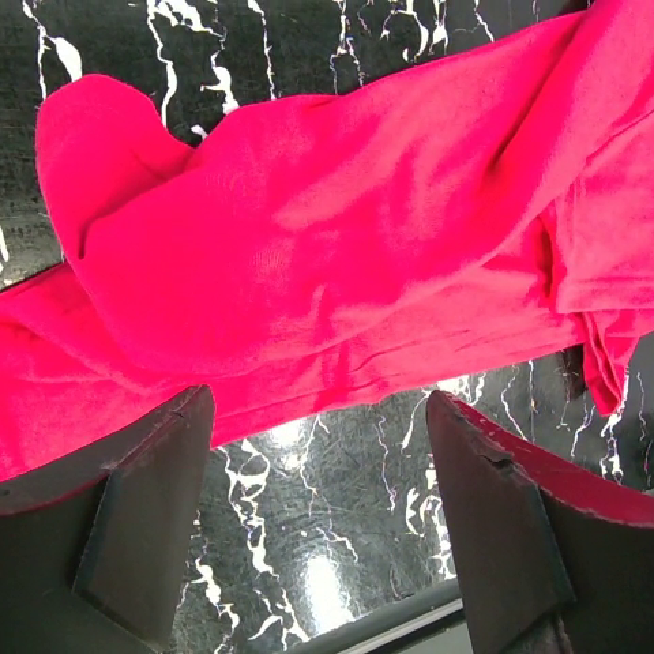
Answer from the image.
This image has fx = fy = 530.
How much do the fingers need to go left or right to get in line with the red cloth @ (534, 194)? 11.0 cm right
